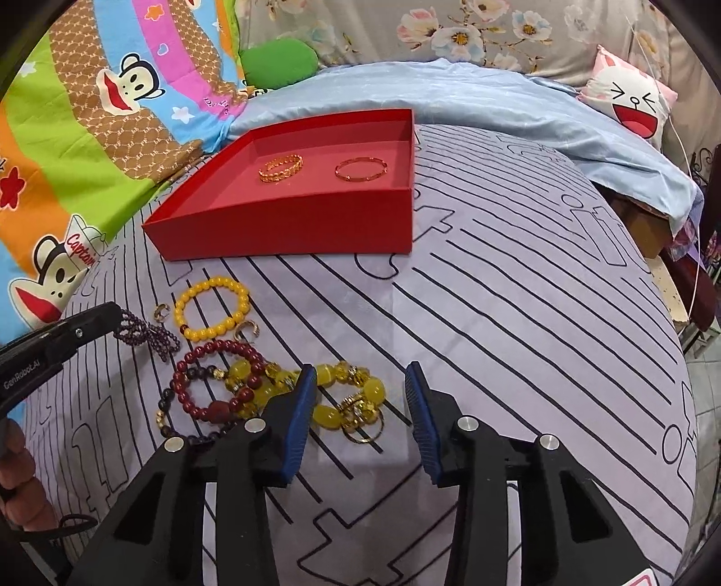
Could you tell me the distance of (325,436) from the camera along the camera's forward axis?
12.1cm

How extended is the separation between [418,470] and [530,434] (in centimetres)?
5.6

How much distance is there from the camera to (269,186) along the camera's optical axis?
0.289 meters

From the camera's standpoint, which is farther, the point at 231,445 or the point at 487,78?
the point at 487,78

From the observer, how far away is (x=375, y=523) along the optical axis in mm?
92

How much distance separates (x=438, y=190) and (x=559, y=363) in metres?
0.181

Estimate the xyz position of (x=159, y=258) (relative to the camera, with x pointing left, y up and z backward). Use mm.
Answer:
(217, 49, -240)

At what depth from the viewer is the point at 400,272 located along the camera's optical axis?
0.178 m

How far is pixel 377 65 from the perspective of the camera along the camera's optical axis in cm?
83.4

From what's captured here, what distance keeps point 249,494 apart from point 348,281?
0.469 feet

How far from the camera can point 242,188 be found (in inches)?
11.76

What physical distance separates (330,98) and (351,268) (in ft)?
1.658

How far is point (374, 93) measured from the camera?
1.484 feet

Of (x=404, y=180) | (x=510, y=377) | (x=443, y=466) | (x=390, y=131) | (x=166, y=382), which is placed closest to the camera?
(x=443, y=466)

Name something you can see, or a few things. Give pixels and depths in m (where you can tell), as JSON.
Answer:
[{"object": "grey striped sheet", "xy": [518, 315], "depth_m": 0.145}, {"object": "dark red bead bracelet", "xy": [216, 383]}, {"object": "chunky yellow bead bracelet", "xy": [350, 401]}, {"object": "pink face pillow", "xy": [631, 103]}, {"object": "light blue quilt", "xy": [451, 99], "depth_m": 0.396}]

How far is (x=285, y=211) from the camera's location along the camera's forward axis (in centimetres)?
16.7

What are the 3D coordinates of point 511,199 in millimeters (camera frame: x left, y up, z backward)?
(-136, 94, -216)

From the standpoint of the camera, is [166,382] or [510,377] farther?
[166,382]
